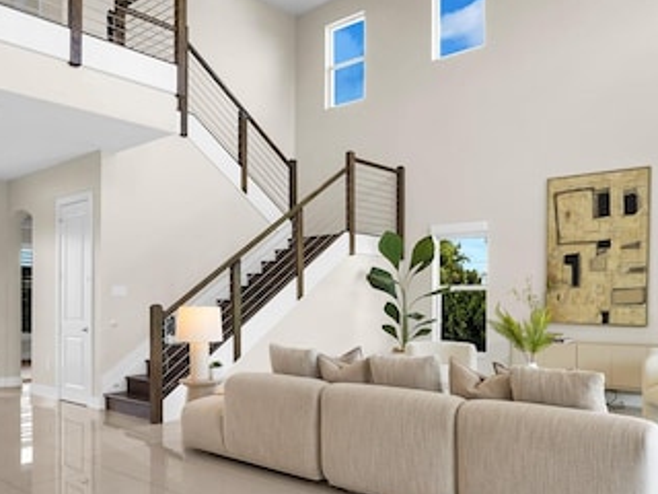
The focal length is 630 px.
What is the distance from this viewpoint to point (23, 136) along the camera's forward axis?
6948mm

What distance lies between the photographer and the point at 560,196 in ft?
24.0

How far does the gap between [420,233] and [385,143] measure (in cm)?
152

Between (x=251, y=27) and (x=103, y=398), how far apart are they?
616cm

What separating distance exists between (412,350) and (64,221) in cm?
457

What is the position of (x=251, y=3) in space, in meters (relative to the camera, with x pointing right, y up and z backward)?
(-1.17, 3.81, -10.39)

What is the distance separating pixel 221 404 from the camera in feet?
16.0

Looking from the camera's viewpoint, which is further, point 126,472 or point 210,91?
point 210,91

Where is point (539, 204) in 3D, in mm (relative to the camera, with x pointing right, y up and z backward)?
(2591, 505, -7543)

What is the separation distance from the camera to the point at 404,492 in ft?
11.5

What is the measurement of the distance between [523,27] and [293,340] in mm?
4821

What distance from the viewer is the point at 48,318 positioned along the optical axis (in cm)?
827

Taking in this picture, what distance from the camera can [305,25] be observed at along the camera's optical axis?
35.6ft

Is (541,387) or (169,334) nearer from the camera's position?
(541,387)

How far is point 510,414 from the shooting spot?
3090 mm

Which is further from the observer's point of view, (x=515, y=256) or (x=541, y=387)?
(x=515, y=256)

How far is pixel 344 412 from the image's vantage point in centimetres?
385

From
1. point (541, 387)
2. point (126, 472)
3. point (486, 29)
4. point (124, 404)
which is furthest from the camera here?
point (486, 29)

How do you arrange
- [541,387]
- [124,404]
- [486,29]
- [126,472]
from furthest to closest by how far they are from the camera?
[486,29]
[124,404]
[126,472]
[541,387]

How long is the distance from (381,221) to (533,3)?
3.43 meters

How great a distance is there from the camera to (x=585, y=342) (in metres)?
6.75

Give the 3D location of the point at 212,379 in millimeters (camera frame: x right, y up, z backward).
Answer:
(-1017, -1195, -5641)

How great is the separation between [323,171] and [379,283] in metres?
2.80
